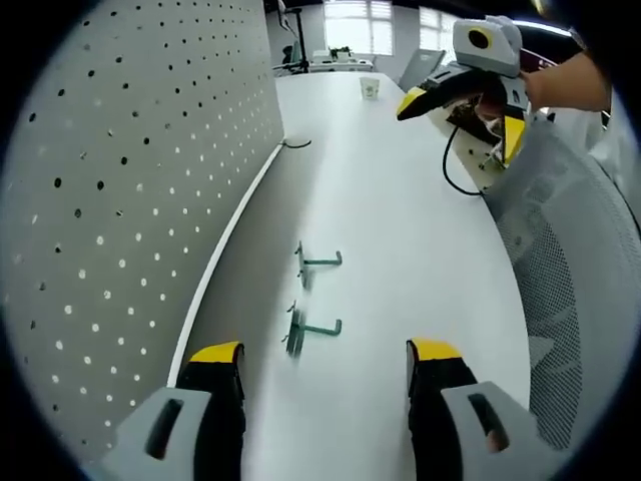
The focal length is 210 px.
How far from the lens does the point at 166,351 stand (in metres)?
0.134

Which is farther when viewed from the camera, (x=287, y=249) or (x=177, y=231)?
(x=287, y=249)

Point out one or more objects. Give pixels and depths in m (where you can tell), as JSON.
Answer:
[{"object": "white table", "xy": [401, 250], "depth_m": 0.214}, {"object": "upright pegboard", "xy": [129, 201]}]

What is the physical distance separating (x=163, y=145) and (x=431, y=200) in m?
0.309

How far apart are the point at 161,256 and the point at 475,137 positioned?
339.3 cm

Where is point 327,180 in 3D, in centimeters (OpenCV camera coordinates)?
(0.5, -9.3, 29.6)

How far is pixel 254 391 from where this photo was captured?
13.7 centimetres

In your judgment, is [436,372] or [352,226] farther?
[352,226]

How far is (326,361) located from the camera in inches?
6.01

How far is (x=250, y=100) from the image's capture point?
0.240m

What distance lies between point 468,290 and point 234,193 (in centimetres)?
29.3

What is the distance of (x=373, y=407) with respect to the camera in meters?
0.125

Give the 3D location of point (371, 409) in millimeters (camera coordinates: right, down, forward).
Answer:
(36, 127, 124)

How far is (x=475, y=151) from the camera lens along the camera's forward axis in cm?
187.0

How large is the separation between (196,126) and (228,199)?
10.1cm

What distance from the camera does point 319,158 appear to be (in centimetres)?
33.9

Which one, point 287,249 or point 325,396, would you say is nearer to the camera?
point 325,396

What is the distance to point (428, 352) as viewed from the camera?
0.276 feet
